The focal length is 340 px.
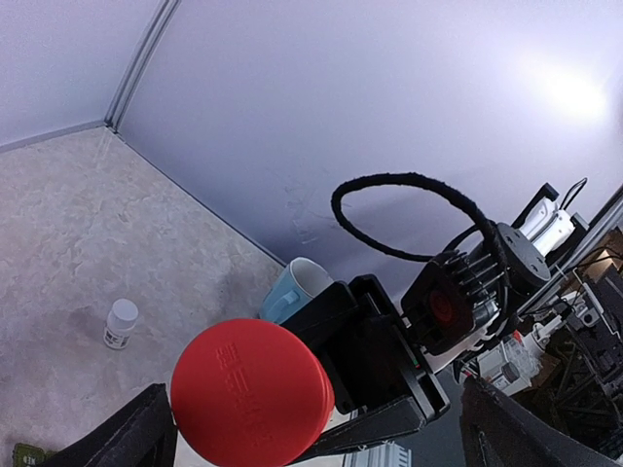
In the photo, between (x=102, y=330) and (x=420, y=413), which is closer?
(x=420, y=413)

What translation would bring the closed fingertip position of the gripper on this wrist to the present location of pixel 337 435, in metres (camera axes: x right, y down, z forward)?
(0.011, 0.046, 0.052)

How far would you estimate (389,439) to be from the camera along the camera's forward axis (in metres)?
0.153

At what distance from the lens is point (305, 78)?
61.0 centimetres

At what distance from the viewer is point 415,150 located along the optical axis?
62.4 centimetres

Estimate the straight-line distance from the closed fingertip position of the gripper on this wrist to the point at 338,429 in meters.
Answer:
0.071

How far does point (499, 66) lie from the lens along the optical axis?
0.524 m

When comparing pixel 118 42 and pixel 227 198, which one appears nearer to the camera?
pixel 118 42

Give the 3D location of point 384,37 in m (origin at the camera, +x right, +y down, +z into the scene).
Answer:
(0.132, -0.360, 0.551)

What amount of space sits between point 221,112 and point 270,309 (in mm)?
422

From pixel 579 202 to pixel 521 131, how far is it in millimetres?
217

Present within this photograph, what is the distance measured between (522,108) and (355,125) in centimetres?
33.3

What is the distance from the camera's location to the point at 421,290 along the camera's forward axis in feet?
0.493

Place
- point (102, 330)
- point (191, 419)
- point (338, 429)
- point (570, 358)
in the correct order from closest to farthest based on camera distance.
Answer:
1. point (191, 419)
2. point (338, 429)
3. point (102, 330)
4. point (570, 358)

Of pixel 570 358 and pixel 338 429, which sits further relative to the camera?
pixel 570 358

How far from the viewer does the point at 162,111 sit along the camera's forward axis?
68.7 centimetres

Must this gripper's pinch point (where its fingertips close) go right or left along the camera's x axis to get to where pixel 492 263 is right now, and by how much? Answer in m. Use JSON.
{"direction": "right", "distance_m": 0.076}

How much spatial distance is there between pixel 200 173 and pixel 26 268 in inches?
18.01

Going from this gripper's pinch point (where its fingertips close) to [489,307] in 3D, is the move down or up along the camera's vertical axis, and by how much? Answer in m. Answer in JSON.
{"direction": "up", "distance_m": 0.022}

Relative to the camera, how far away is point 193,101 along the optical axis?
2.186 feet

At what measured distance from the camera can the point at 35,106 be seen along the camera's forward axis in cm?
44.4

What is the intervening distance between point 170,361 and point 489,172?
63.2 centimetres

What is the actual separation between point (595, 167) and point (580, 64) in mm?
219

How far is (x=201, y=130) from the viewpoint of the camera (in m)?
0.689

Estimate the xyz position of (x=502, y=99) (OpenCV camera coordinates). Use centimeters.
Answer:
(36.0, -25.4, 54.9)

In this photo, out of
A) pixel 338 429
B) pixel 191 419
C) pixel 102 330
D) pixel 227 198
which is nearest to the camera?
pixel 191 419

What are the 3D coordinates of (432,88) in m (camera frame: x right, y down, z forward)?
(0.222, -0.270, 0.572)
